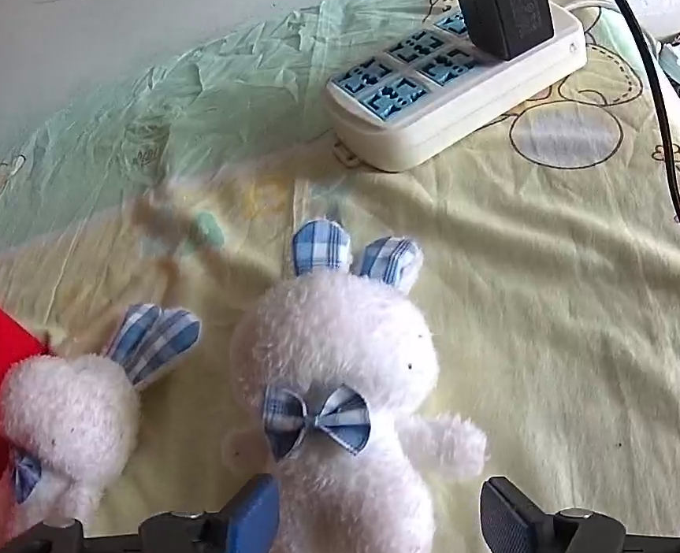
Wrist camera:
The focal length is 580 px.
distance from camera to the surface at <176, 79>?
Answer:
Roughly 55.6 cm
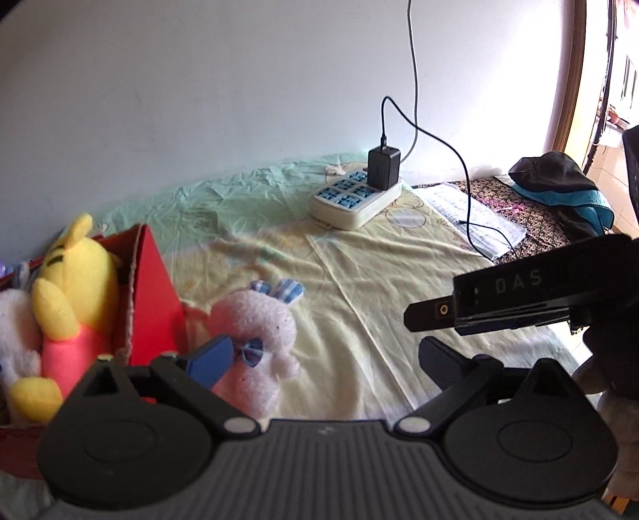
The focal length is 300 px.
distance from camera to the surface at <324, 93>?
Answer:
Roughly 57.3 cm
